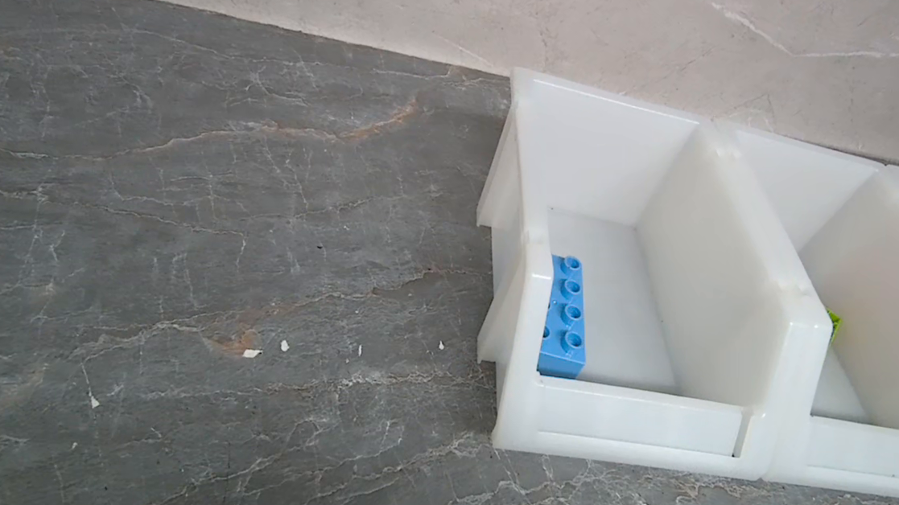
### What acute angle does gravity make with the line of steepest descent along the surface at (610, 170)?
roughly 0 deg

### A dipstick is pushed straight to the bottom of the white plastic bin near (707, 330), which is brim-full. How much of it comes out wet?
roughly 75 mm

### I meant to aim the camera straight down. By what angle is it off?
roughly 46 deg

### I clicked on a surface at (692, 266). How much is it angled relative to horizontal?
roughly 89 deg

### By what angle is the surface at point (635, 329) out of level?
roughly 0 deg

